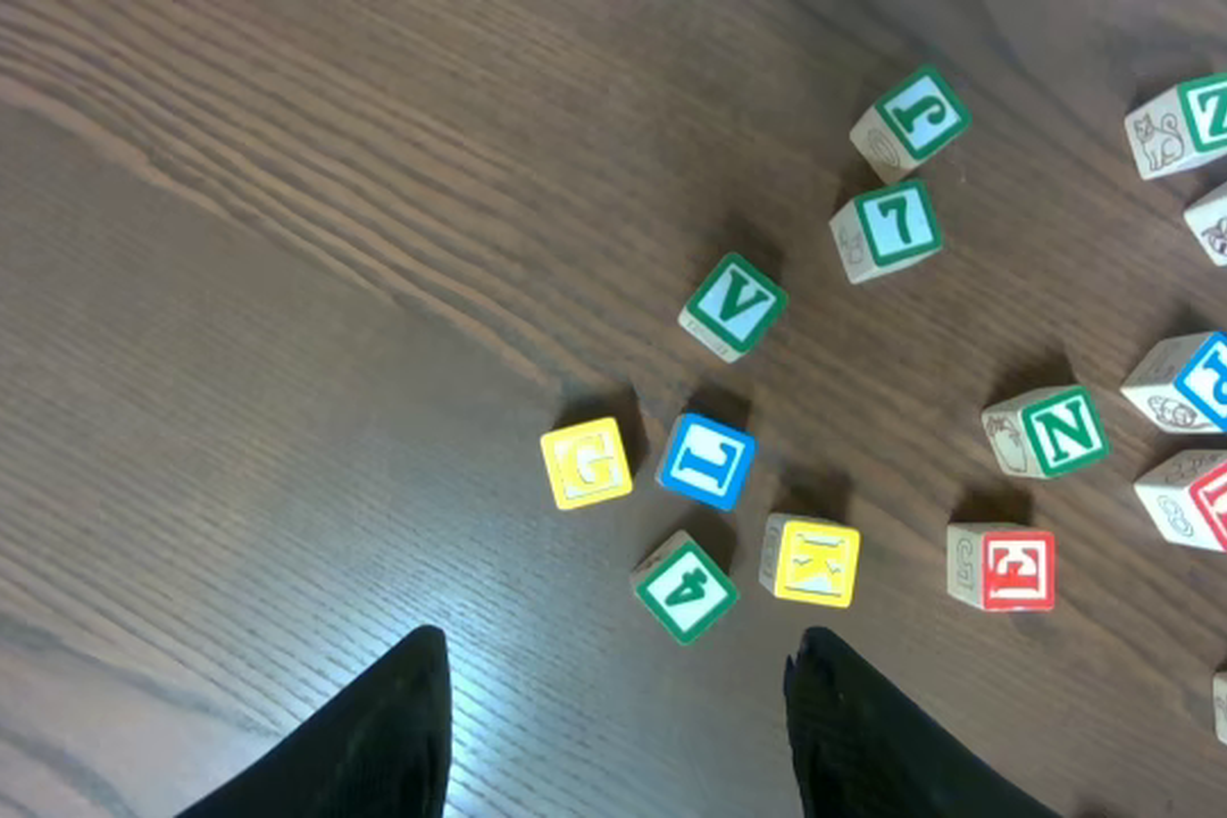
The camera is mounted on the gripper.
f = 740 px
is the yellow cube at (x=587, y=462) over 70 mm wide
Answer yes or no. No.
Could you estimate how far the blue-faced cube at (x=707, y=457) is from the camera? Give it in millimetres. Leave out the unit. 285
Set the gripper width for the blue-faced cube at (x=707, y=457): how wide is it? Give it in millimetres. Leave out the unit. 31
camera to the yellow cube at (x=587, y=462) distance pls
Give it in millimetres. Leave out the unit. 284
